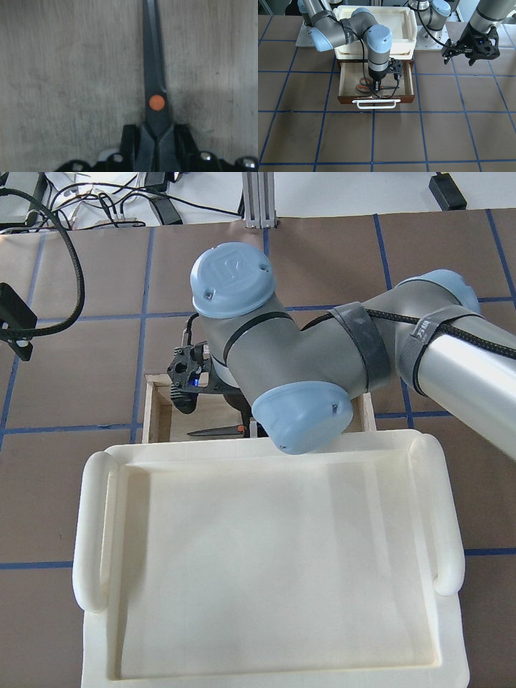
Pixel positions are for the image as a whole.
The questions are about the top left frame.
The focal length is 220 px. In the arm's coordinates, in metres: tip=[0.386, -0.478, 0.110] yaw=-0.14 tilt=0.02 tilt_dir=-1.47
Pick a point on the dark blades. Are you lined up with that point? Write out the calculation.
Dark blades: at (152, 62)
Spot straight below the gripper: (154, 138)
Error right in the image ~ -0.002 m
Error up in the image ~ 0.057 m
Image right, in the arm's axes = (cos(yaw), sin(yaw)) = (cos(-0.14), sin(-0.14)) = (0.990, -0.140)
Image up, in the arm's axes = (-sin(yaw), cos(yaw)) = (0.140, 0.990)
Move = error right * image right + error up * image up = -0.002 * (0.990, -0.140) + 0.057 * (0.140, 0.990) = (0.006, 0.057) m
Target = tip + move = (0.386, -0.478) + (0.006, 0.057) = (0.392, -0.421) m
Length of the move = sqrt(0.006**2 + 0.057**2) = 0.057 m
Lined up (within 0.02 m)? 0.057 >= 0.02, so no
